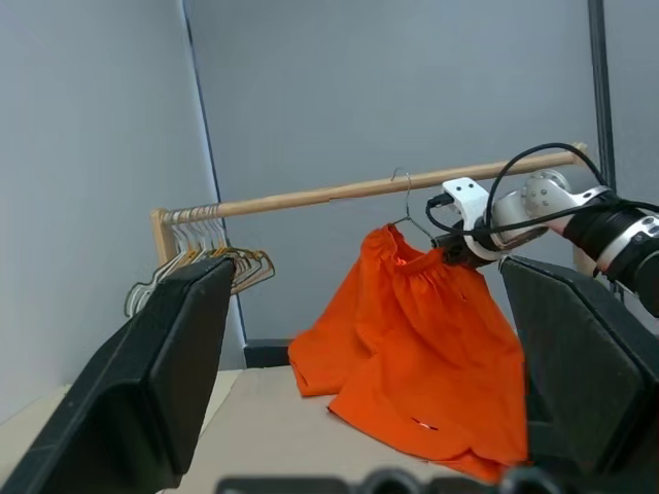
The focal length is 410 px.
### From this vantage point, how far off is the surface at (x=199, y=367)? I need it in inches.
3.0 inches

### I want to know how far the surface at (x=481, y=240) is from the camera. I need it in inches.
18.2 inches

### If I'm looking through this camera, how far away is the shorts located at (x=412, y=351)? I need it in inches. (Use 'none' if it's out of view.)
22.7 inches

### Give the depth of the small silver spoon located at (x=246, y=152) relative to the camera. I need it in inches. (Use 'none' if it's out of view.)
none

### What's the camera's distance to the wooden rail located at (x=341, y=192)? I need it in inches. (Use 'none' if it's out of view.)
25.4 inches

